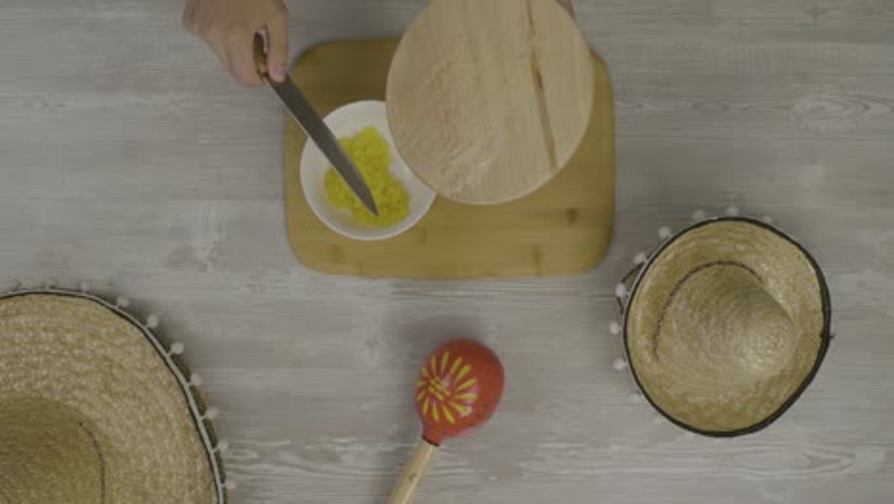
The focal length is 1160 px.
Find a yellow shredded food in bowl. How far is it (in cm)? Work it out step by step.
Pixel: (375, 178)
Edges: (356, 134), (383, 226)
Apparent size = sqrt((383 - 356)**2 + (226 - 134)**2) = 96 px
Real size ~ 9.8 cm
Depth = focal length * real size / apparent size = 1160 * 9.8 / 96 = 118.4 cm
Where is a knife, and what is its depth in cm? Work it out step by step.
Pixel: (316, 128)
Edges: (255, 37), (377, 214)
Apparent size = sqrt((377 - 255)**2 + (214 - 37)**2) = 215 px
Real size ~ 20.0 cm
Depth = focal length * real size / apparent size = 1160 * 20.0 / 215 = 107.9 cm
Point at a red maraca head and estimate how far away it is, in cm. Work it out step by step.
Pixel: (457, 390)
Edges: (428, 441), (482, 346)
Apparent size = sqrt((482 - 428)**2 + (441 - 346)**2) = 109 px
Real size ~ 11.0 cm
Depth = focal length * real size / apparent size = 1160 * 11.0 / 109 = 117.1 cm
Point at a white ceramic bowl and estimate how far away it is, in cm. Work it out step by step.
Pixel: (400, 170)
Edges: (335, 111), (386, 237)
Apparent size = sqrt((386 - 335)**2 + (237 - 111)**2) = 136 px
Real size ~ 13.8 cm
Depth = focal length * real size / apparent size = 1160 * 13.8 / 136 = 117.7 cm
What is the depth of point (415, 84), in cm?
100.3
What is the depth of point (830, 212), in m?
1.24
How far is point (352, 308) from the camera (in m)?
1.25
